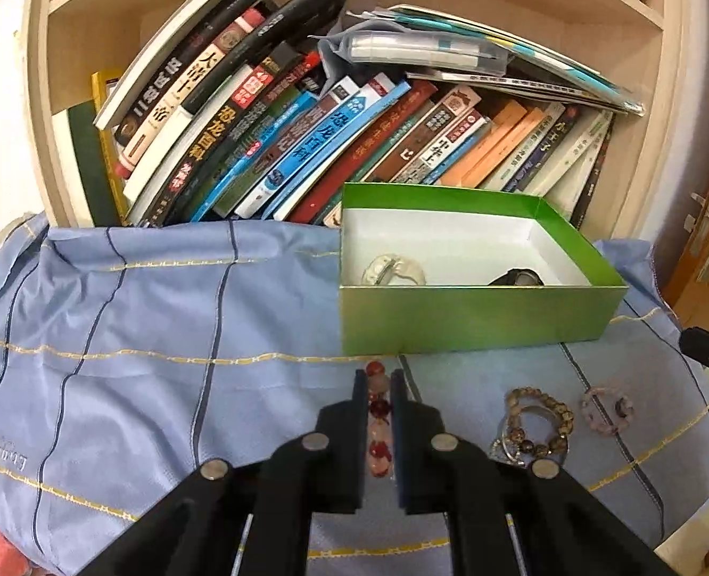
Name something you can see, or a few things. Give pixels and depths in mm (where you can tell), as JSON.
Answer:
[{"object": "white bracelet", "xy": [393, 270]}, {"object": "green box", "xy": [473, 320], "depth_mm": 247}, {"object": "brown bead bracelet", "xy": [537, 426]}, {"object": "cloth", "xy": [138, 330], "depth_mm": 282}, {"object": "black watch", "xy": [518, 278]}, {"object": "bookshelf", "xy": [324, 133], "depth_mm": 351}]

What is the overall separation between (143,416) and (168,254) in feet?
0.74

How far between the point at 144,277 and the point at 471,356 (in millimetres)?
381

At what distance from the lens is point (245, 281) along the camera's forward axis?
0.34 metres

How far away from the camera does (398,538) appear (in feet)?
0.51

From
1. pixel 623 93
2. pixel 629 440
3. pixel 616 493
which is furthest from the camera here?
pixel 623 93

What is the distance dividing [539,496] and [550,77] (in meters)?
0.40

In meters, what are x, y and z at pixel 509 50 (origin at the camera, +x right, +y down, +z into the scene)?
(0.144, -0.233, 0.228)

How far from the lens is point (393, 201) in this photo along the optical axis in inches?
15.66

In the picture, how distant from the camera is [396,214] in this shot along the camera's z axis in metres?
0.41

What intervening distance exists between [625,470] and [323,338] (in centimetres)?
29.1

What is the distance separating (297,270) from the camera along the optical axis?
35.7 centimetres

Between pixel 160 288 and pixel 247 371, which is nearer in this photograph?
pixel 247 371

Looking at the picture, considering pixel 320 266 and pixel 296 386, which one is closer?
pixel 296 386

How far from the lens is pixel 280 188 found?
1.277ft

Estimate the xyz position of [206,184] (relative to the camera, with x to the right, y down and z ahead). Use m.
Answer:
(-0.178, -0.123, 0.350)

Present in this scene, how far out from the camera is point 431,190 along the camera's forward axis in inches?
15.29

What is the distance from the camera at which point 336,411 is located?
0.307ft
